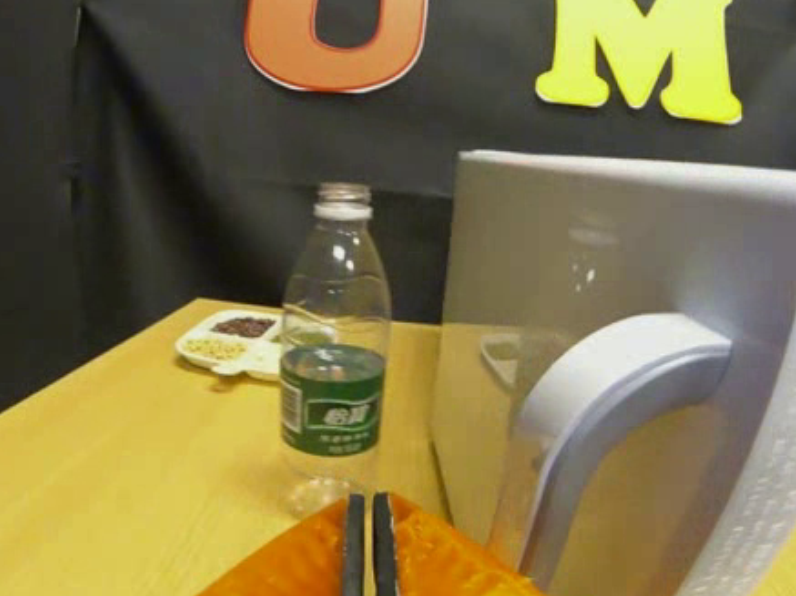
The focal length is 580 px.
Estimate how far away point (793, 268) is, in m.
0.089
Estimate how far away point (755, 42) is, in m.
0.773
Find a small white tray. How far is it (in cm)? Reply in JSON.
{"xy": [219, 352], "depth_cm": 52.9}
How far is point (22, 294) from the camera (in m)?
0.702
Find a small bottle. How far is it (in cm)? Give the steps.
Pixel: (341, 303)
Edge pixels: (283, 349), (388, 349)
Apparent size = 388 − 283 = 105 px
True size ≈ 5.6 cm
Depth = focal length × true size ÷ apparent size = 580 × 5.6 ÷ 105 = 30.9 cm
